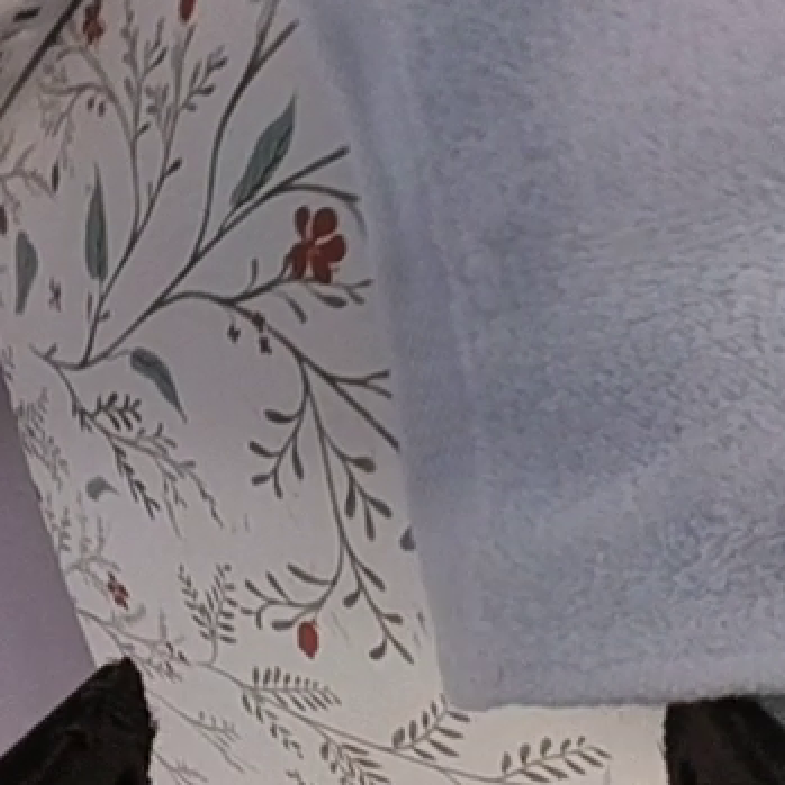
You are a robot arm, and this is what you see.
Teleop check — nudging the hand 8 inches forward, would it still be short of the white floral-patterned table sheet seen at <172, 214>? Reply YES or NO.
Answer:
NO
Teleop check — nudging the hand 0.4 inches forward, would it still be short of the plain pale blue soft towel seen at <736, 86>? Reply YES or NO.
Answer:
YES
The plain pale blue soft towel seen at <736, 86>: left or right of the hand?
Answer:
right
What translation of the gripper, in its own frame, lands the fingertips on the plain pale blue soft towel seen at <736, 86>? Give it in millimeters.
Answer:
39 to the right, 77 up, 25 forward
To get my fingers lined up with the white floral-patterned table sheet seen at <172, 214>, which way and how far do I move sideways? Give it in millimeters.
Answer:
57 to the left
